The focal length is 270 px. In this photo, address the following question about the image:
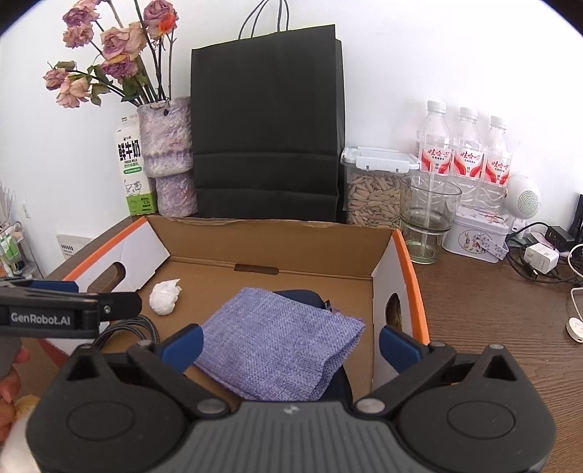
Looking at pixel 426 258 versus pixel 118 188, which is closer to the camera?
pixel 426 258

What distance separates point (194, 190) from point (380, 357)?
1.527 ft

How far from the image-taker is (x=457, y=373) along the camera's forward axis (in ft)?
0.24

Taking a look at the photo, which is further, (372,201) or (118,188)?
(118,188)

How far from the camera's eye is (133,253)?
31.0cm

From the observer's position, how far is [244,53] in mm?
326

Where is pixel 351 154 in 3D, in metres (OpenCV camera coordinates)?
(0.088, -0.163, 0.379)

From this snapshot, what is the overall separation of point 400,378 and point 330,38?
1.297 ft

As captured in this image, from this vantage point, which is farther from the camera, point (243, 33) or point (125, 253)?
point (243, 33)

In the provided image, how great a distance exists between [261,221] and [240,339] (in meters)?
0.15

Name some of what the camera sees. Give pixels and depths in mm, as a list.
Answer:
- box (276, 237): 315 mm
- bag (269, 123): 373 mm

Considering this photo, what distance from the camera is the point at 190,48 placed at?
1.342ft

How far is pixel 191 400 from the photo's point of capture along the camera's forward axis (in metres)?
0.06

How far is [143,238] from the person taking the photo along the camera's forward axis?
32.8 centimetres

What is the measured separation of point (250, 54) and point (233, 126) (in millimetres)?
125

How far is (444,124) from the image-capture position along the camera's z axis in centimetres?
35.6

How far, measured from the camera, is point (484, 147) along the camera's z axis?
1.157 feet

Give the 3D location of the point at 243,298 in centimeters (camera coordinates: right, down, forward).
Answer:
(-4.7, 3.4, 25.8)
